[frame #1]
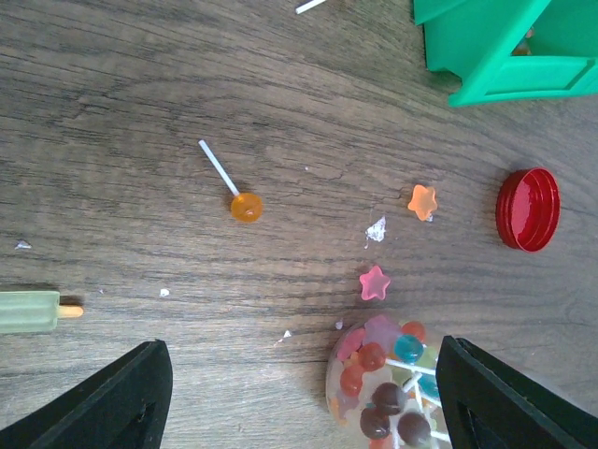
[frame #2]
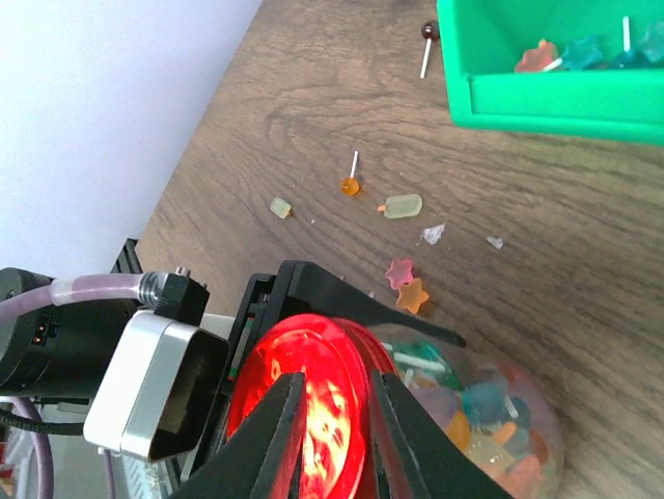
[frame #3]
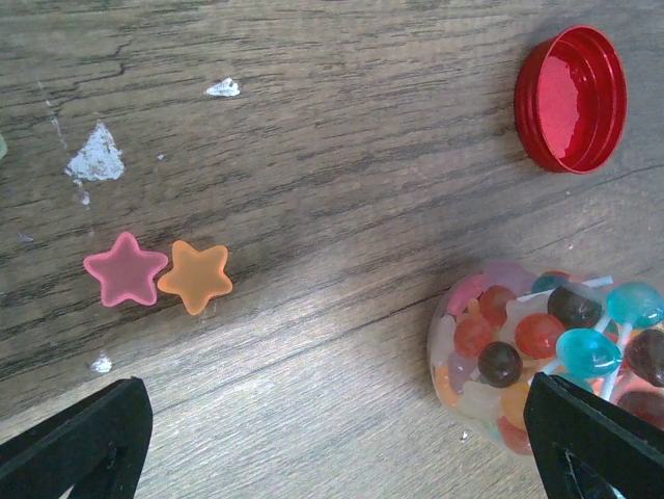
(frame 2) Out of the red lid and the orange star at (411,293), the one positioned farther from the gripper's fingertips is the orange star.
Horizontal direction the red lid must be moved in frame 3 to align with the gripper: left.
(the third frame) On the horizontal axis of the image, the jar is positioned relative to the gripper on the right.
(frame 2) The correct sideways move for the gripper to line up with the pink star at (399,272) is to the right.
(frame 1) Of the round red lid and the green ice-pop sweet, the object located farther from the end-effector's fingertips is the round red lid.
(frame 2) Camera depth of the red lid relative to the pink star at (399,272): closer.
